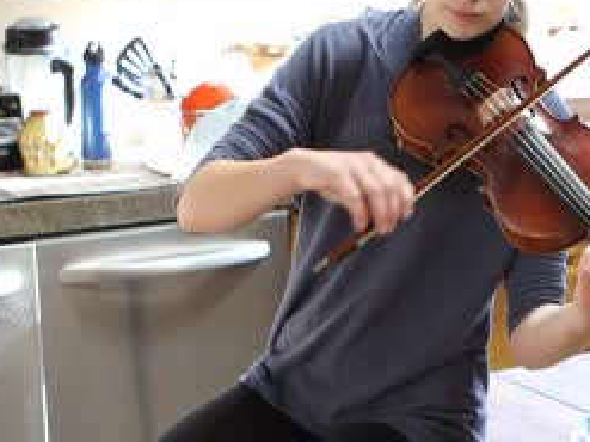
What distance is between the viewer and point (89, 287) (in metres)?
3.63

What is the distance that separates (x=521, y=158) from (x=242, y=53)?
212cm

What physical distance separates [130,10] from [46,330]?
935mm

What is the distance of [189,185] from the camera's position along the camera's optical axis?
231 cm

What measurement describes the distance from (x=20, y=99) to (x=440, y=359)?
183 centimetres

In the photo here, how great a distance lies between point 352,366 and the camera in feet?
7.65

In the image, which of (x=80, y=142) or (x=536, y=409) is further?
(x=80, y=142)

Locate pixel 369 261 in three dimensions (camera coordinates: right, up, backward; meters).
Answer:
(0.09, -0.05, -2.37)

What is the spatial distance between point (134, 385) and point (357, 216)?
177 centimetres

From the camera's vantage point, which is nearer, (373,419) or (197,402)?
(373,419)

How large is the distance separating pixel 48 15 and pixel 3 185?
592 mm

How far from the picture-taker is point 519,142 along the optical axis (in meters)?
2.20

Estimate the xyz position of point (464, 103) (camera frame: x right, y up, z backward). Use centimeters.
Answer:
(21, 15, -229)

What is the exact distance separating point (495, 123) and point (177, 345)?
5.41ft

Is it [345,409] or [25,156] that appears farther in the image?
[25,156]

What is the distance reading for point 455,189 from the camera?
7.70 ft

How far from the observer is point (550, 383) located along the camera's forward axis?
2.63 metres

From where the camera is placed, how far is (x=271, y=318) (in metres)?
3.80

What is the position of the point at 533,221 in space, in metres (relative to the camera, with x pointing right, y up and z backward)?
(0.29, 0.00, -2.23)

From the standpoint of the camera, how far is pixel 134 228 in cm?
367

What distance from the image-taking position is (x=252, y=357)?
150 inches
